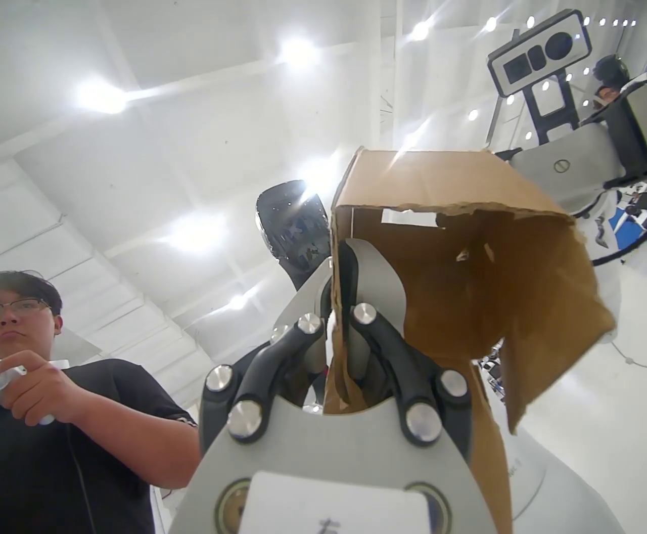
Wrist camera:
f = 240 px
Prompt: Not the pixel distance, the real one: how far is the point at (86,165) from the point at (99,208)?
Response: About 24.7 in.

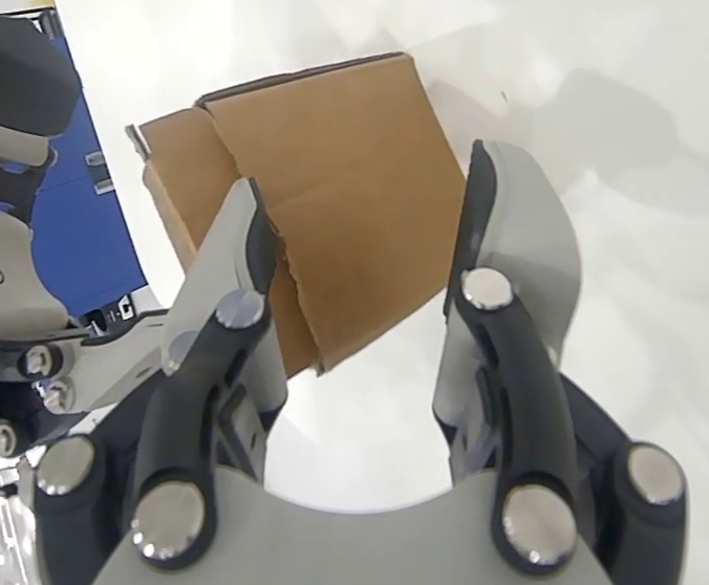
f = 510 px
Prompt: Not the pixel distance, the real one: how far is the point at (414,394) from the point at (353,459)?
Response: About 4.5 in.

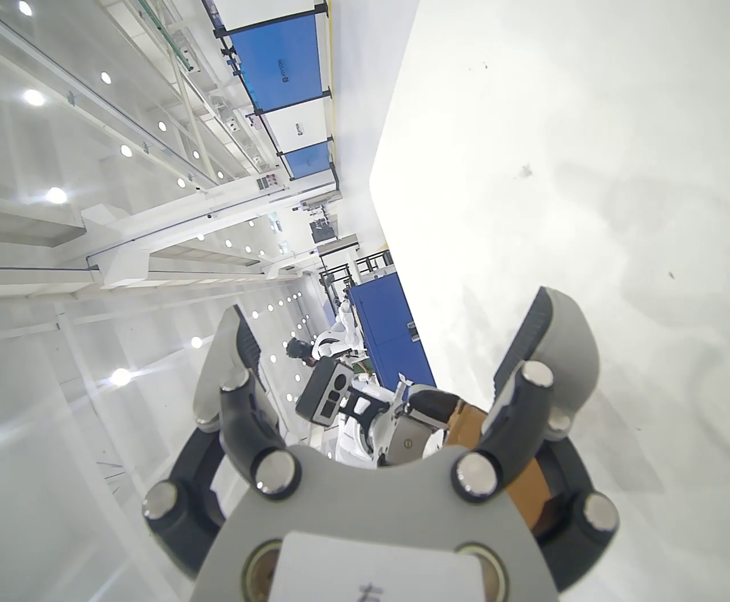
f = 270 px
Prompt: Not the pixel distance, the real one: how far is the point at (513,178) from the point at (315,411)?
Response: About 11.6 in.

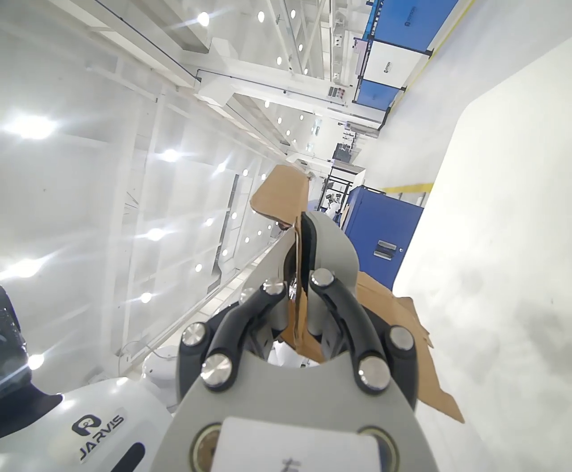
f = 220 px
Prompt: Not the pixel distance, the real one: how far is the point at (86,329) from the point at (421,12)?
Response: About 287.5 in.

